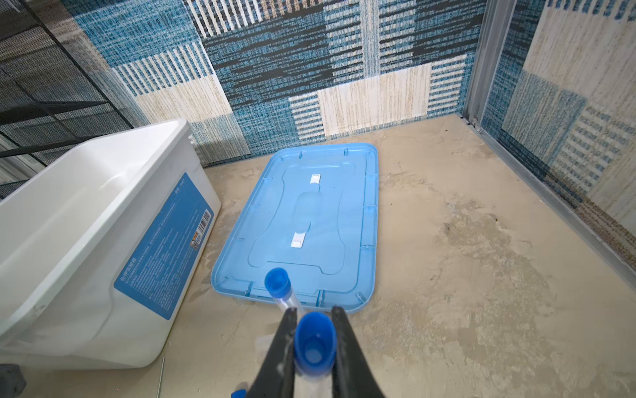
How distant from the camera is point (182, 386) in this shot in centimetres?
26.7

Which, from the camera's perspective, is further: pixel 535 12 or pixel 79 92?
pixel 79 92

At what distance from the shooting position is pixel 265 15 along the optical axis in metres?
0.431

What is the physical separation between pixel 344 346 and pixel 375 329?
224 mm

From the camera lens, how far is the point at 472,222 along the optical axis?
326 millimetres

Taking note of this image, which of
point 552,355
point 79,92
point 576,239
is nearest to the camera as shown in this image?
point 552,355

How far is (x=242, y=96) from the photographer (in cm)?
52.7

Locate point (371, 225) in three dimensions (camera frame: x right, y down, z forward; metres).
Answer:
(0.089, 0.043, 0.352)

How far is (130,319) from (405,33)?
61.9 centimetres

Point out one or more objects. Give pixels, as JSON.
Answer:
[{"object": "clear test tube", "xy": [315, 341]}]

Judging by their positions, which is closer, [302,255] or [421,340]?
[421,340]

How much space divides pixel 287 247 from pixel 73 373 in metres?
0.329

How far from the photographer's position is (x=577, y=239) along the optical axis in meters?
0.280

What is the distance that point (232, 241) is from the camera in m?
0.390

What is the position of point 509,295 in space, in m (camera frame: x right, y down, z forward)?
(0.223, 0.106, 0.257)

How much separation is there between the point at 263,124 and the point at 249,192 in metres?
0.183

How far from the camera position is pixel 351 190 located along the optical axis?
0.413 meters

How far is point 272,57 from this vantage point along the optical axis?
47.7cm
